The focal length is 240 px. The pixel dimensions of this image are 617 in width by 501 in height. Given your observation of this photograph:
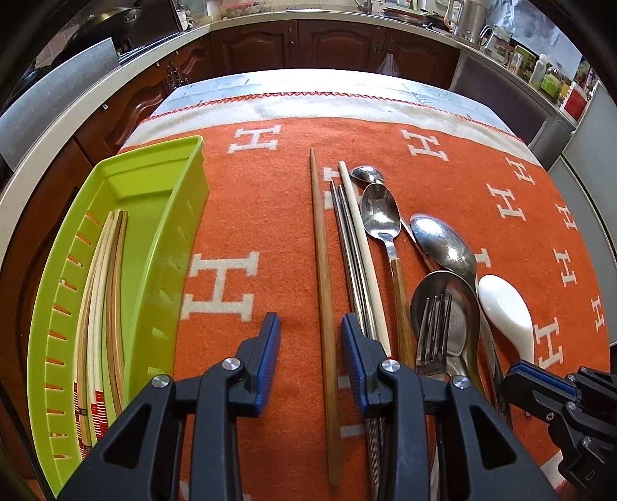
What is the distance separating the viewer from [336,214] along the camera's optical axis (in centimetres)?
16.1

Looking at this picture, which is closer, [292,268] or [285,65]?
[292,268]

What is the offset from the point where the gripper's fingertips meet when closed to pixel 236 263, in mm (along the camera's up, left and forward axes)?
(34, 44, 14)

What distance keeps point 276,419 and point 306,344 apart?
45 millimetres

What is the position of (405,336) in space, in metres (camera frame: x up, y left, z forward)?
(-0.041, -0.054, 0.118)

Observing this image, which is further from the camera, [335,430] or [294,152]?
[294,152]

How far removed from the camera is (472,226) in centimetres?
16.1

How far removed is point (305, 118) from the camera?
0.222m

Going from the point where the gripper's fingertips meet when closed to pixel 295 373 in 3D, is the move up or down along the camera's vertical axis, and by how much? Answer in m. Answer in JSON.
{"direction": "down", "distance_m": 0.024}

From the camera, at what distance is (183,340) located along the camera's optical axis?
122 millimetres

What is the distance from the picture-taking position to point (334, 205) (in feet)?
0.537

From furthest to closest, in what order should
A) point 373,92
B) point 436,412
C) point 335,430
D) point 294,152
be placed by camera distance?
point 373,92 → point 294,152 → point 335,430 → point 436,412

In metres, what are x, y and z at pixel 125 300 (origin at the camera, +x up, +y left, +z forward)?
(-0.027, 0.127, 0.129)

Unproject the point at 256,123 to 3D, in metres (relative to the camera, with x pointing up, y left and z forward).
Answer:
(0.147, 0.054, 0.217)

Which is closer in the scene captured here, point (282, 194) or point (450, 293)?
point (450, 293)

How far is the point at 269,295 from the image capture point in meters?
0.136

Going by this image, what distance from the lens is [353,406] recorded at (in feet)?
0.352

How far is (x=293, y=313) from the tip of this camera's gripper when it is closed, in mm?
9

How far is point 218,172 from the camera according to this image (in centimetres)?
18.2

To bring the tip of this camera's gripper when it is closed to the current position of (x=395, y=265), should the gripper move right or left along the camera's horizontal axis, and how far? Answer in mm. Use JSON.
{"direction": "right", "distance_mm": 53}

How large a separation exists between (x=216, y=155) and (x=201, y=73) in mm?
764

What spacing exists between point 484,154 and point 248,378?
33.3 centimetres

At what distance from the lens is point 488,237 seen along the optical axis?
0.157 meters

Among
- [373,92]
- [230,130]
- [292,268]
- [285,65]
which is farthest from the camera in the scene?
[285,65]

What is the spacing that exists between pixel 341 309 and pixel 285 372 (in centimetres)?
4.7

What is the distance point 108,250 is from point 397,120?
0.319m

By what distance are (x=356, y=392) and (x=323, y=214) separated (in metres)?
0.117
